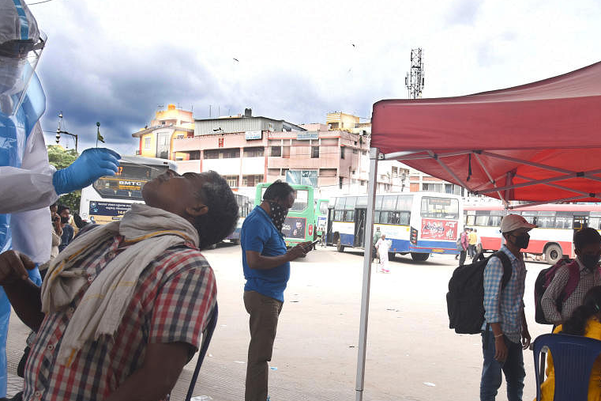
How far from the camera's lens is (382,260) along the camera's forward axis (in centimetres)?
2109

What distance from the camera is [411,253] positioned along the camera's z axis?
89.3 feet

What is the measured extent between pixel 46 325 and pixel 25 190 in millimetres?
523

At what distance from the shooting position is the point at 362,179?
56157mm

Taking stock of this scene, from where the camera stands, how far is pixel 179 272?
5.59ft

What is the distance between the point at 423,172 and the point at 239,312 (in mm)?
5559

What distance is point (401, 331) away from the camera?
9.33 m

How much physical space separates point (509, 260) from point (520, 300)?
31 cm

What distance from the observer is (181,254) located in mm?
1761

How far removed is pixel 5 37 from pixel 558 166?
4.71m

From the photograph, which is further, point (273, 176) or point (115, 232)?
point (273, 176)

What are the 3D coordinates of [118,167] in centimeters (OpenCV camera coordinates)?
(-70, -13, 232)

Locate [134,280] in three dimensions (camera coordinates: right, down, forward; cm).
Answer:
(-46, 22, 166)

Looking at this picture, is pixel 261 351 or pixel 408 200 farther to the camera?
pixel 408 200

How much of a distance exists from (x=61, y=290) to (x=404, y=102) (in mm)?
2354

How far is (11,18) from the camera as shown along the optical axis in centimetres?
231

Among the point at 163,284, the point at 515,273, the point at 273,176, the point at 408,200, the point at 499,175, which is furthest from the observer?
the point at 273,176

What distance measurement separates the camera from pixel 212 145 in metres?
69.3

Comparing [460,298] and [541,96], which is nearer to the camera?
[541,96]

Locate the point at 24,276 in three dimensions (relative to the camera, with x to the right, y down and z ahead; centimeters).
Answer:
(-94, 26, 203)

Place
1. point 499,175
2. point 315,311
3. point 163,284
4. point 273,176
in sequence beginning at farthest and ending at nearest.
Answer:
point 273,176
point 315,311
point 499,175
point 163,284

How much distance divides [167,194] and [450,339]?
24.9 ft

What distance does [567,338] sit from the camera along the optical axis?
3.43 metres
